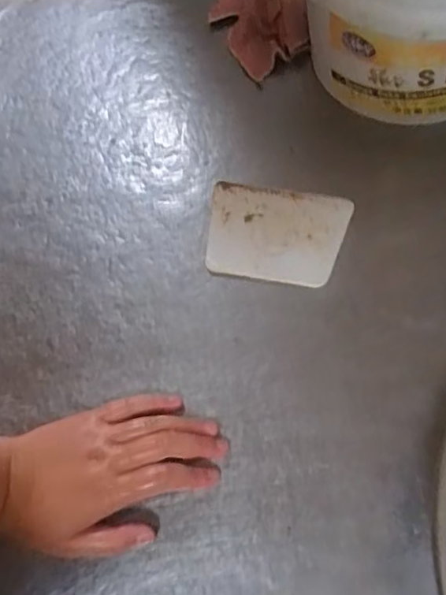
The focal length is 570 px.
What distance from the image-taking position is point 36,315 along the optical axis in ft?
1.71

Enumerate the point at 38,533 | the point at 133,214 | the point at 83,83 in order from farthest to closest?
the point at 83,83 > the point at 133,214 > the point at 38,533

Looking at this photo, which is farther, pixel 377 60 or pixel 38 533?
pixel 377 60

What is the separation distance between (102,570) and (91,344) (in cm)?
16.9

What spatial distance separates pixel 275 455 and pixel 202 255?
0.18 metres

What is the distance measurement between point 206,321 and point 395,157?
0.25m

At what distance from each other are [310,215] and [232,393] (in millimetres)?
173

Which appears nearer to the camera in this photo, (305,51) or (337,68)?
(337,68)

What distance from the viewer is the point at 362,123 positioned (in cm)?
55.4

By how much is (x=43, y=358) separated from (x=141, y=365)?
8.3cm

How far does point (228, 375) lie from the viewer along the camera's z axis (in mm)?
477

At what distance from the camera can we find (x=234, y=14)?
0.62m

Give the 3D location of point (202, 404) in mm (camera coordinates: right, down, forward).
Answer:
(-14, 83, 472)

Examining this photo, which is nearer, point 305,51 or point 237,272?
point 237,272

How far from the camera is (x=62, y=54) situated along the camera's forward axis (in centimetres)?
64.2

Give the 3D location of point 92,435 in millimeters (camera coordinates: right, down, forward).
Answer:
(-93, 98, 446)

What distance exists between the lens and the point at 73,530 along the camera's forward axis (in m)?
0.42

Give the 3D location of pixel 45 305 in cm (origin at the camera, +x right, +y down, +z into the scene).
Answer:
(-15.2, 0.4, 52.6)

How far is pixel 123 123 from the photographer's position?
0.60 metres

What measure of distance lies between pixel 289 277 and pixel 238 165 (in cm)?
13.5

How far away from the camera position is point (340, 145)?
55.2 cm

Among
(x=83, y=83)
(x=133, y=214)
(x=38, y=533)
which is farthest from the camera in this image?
(x=83, y=83)

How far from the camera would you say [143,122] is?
596mm
